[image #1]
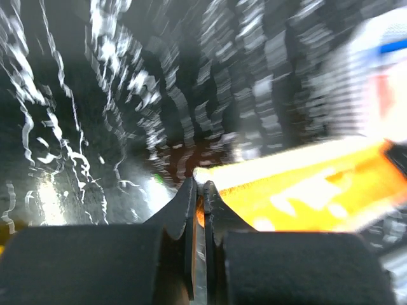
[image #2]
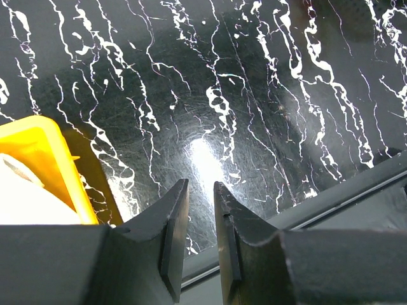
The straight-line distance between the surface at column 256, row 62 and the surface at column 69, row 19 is 25.2 cm.
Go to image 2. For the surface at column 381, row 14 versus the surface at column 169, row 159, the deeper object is the surface at column 381, row 14.
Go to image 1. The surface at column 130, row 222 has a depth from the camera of 33.7 cm.
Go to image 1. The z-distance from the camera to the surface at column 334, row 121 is 43.5 cm.
